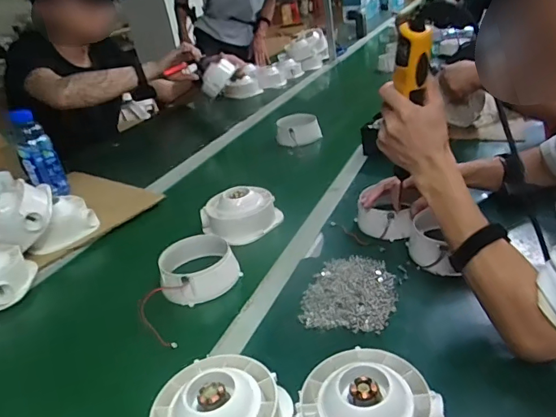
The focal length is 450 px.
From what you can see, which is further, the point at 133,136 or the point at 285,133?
the point at 133,136

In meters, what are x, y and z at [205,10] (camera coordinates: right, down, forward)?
(-0.332, -0.918, 2.112)

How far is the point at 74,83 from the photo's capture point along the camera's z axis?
1203mm

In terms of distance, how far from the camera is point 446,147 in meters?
0.533

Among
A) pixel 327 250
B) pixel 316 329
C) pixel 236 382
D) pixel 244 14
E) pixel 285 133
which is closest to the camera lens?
pixel 236 382

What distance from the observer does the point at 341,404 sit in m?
0.425

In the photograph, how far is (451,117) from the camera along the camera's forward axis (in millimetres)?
1140

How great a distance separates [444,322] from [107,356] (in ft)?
2.005

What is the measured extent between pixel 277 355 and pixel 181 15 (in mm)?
1964

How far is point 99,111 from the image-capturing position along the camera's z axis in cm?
157.2

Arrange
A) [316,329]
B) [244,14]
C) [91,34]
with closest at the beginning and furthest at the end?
[316,329] → [91,34] → [244,14]

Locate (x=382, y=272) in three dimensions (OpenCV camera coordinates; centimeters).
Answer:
(15.8, 9.6, 66.9)

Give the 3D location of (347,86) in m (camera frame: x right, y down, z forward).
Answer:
(0.330, -0.580, 2.107)

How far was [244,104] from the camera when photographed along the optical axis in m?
1.723

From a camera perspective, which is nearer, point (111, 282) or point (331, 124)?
point (111, 282)

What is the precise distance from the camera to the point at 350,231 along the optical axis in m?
0.793

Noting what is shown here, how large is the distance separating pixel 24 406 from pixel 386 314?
594 millimetres

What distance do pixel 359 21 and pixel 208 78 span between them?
1.351 metres

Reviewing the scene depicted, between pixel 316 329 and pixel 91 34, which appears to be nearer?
pixel 316 329

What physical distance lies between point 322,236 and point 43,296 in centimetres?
49.1

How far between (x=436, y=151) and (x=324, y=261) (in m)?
0.273

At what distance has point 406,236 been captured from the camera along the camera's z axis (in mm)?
732

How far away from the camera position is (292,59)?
6.124 feet
